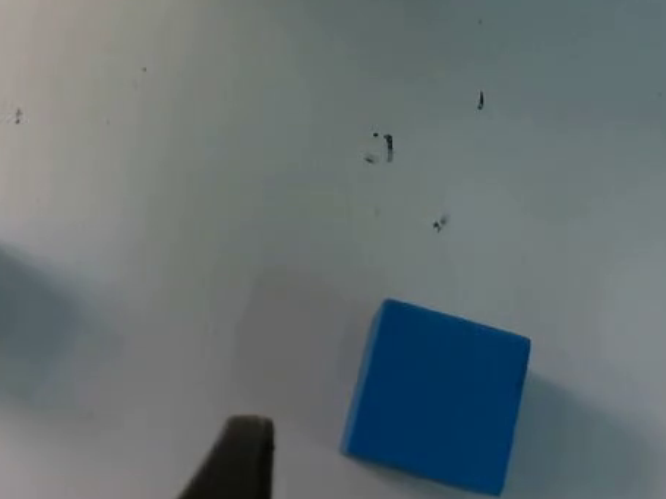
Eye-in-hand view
The depth at the blue cube located at (x=438, y=395) is 27.9 cm.
Measured from the camera, pixel (x=540, y=60) is 36.4 cm away.
Measured in 3D, the distance from the blue cube located at (x=438, y=395) to pixel (x=581, y=125) is 13.9 cm.
The z-distance from the camera to pixel (x=150, y=495) is 31.5 cm.
Looking at pixel (x=488, y=372) and pixel (x=293, y=149), what sits nearer the lens is pixel (x=488, y=372).
